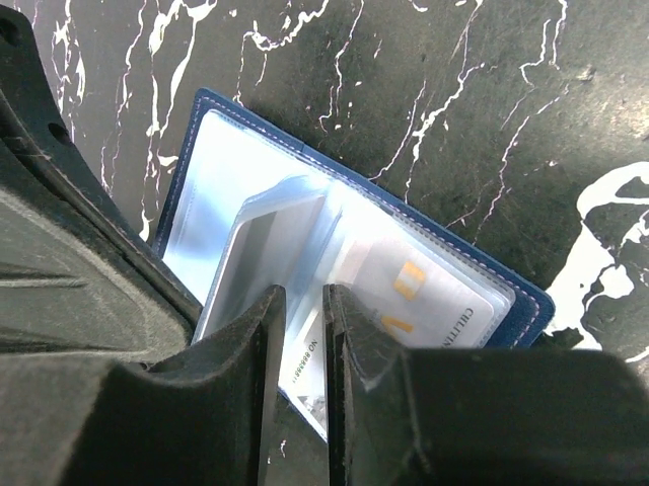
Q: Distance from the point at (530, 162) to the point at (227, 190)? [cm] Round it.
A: 11 centimetres
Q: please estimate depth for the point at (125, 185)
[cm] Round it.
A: 24 centimetres
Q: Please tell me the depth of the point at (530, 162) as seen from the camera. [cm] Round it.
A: 11 centimetres
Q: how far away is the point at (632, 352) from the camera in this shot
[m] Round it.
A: 0.10 metres
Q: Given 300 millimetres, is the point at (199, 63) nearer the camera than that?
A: Yes
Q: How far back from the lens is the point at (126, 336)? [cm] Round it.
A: 11 centimetres
